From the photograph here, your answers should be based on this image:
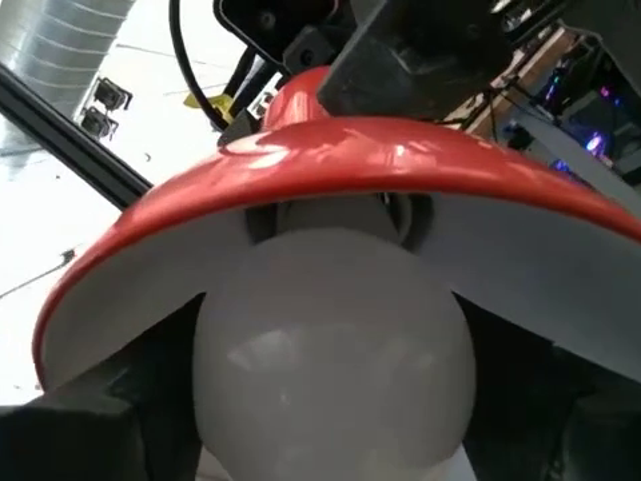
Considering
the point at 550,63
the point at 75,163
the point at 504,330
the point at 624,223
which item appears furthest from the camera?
the point at 550,63

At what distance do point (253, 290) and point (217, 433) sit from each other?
1.01 inches

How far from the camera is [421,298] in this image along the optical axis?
0.078 meters

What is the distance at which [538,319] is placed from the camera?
108 mm

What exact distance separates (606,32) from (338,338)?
0.467 meters

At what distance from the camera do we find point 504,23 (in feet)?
0.485

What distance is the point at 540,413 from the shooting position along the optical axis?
0.073m

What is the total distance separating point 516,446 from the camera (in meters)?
0.079

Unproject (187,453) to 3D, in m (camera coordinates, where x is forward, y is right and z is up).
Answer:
(0.076, -0.024, -0.038)

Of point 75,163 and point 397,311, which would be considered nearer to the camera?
point 397,311

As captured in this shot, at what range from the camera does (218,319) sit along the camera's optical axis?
77 mm

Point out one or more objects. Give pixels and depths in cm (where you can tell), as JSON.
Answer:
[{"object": "socket", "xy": [399, 213]}, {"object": "white lightbulb", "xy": [330, 361], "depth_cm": 7.1}]

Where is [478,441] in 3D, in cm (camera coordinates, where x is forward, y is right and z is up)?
(9.1, 3.2, -4.1)

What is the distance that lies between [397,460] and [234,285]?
0.041 m

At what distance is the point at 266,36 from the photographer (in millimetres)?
200

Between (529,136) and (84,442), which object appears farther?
(529,136)

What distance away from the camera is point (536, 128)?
1678 mm

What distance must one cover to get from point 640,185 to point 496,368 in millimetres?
2266
